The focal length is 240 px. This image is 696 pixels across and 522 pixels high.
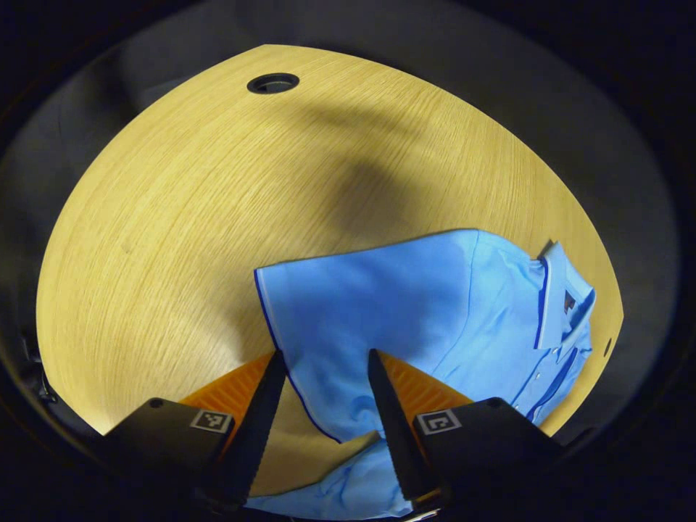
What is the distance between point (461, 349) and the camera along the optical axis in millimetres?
133

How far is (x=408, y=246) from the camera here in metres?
0.147

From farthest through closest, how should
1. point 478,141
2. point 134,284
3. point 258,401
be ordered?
point 478,141, point 134,284, point 258,401

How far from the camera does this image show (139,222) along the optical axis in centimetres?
12.2

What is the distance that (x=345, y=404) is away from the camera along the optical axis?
0.129m

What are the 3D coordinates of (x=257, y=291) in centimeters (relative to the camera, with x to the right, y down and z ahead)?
(-5.5, 2.1, 13.2)

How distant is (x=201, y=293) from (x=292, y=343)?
0.069 meters

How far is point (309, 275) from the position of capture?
137 mm

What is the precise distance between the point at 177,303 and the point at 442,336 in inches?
7.03

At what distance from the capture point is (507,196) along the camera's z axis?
17.1cm

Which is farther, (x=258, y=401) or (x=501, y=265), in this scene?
(x=501, y=265)

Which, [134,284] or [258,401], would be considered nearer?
[258,401]

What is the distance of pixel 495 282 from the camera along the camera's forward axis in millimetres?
149

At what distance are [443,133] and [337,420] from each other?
27.8cm

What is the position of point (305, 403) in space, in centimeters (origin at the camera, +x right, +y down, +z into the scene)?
(-2.6, 10.9, 12.7)

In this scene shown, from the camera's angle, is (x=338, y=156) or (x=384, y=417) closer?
(x=384, y=417)

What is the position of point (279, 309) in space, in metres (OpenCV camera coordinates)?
(-0.041, 0.033, 0.133)

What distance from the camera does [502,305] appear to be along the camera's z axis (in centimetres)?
14.8

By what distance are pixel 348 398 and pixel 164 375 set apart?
0.139 metres

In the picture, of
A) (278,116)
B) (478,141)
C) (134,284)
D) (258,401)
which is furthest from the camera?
(478,141)

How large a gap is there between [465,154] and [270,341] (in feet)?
0.757

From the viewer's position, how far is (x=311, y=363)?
0.432 feet

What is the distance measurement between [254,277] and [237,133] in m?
0.129
